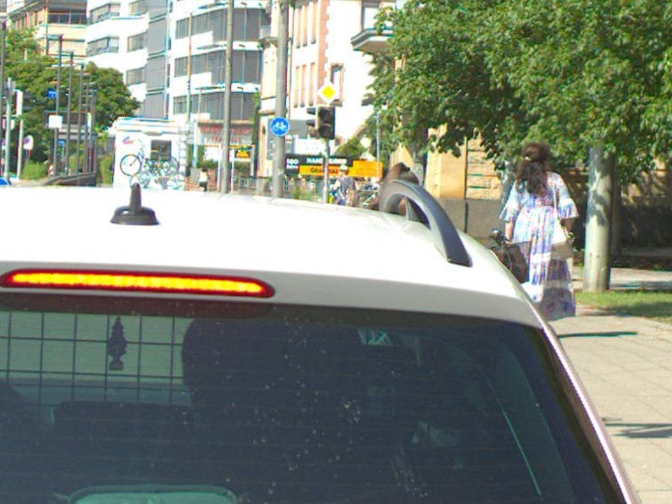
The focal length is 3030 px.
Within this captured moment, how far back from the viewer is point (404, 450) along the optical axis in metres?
3.81

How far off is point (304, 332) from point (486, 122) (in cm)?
4949

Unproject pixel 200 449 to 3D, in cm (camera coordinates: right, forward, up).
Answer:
(-17, 379, -25)

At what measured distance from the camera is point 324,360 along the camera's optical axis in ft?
13.0

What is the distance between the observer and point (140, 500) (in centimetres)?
381

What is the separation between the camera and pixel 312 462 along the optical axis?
12.3 feet

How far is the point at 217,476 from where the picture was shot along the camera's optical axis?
3.78 meters

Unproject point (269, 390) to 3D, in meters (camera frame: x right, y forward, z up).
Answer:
(-0.08, 3.77, -0.17)

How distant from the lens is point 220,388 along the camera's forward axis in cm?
376

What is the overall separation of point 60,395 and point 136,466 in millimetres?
421

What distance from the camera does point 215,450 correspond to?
12.3ft

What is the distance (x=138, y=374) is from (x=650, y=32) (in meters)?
35.5

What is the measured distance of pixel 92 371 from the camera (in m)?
3.85

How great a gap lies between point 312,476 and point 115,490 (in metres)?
0.31

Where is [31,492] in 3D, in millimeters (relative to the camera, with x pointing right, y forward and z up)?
(-379, 3774, -299)

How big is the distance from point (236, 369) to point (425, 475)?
0.33m

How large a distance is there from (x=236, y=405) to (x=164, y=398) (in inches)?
7.2

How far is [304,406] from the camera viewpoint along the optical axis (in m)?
3.91
